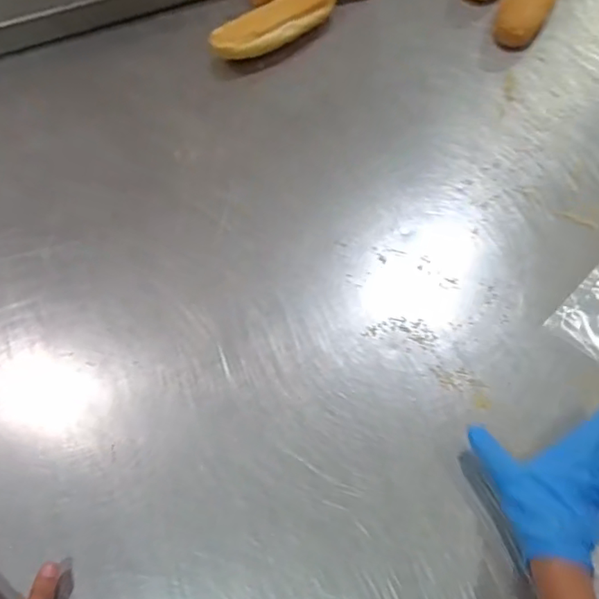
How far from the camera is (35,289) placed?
0.653m

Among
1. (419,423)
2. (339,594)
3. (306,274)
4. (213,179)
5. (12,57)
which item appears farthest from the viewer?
(12,57)

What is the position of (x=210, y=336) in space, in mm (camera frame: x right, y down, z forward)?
(-97, 43, 606)

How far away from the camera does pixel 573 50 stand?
74.2 centimetres

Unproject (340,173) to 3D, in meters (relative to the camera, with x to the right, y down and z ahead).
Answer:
(0.052, -0.154, 0.711)

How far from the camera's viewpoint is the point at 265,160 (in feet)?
2.386

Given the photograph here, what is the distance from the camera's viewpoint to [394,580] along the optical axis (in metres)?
0.471

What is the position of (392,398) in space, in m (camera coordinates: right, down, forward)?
(0.097, 0.104, 0.555)

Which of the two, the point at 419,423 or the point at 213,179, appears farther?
the point at 213,179

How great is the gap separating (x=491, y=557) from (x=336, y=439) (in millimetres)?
180

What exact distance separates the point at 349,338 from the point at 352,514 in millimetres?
184

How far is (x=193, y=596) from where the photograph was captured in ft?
1.571

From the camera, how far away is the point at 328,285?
0.624 m

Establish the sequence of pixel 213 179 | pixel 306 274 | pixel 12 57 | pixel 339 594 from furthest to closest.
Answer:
1. pixel 12 57
2. pixel 213 179
3. pixel 306 274
4. pixel 339 594

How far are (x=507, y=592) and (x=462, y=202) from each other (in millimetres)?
426

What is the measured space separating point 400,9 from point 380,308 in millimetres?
459

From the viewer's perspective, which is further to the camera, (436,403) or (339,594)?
(436,403)

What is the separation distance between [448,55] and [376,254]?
0.327 metres

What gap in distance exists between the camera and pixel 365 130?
748 mm

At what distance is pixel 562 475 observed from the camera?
0.468m

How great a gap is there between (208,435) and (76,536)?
15.6 cm

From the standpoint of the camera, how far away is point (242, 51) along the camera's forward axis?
2.534ft

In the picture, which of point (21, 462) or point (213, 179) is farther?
point (213, 179)
